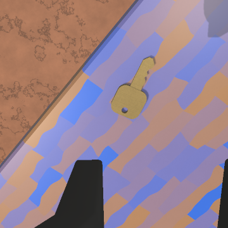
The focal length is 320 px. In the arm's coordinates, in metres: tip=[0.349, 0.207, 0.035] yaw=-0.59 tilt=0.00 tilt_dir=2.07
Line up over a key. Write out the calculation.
Key: pixel (132, 92)
Where the gripper would land: (131, 85)
Error right in the image: about 0.001 m
Error up in the image: about -0.004 m
Image right, in the arm's axes = (cos(yaw), sin(yaw)) = (cos(-0.59), sin(-0.59)) = (0.831, -0.556)
Image up, in the arm's axes = (-sin(yaw), cos(yaw)) = (0.556, 0.831)
Move = error right * image right + error up * image up = 0.001 * (0.831, -0.556) + (-0.004) * (0.556, 0.831) = (-0.001, -0.004) m
Goal = tip + move = (0.349, 0.207) + (-0.001, -0.004) = (0.348, 0.203) m
Distance to move = sqrt((-0.001)^2 + (-0.004)^2) = 0.004 m
Already lined up (within 0.02 m)? 0.004 < 0.02, so yes
